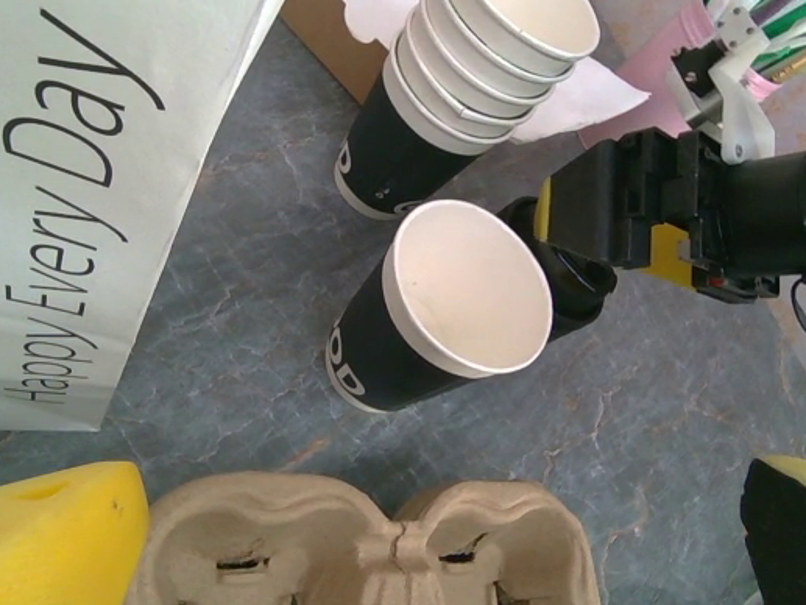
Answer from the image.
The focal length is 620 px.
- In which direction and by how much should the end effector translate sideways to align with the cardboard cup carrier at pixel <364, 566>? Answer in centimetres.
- About 3.0 cm left.
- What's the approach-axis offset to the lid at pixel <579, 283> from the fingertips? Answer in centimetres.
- Looks like 23.3 cm.
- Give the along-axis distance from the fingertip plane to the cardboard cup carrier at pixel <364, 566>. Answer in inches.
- Around 3.8 in forward.
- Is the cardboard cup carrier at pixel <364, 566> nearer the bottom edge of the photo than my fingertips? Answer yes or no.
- Yes.
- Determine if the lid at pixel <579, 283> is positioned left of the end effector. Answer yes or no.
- no
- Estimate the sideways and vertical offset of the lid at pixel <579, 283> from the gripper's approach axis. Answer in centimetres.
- It's 7.7 cm right and 8.6 cm down.
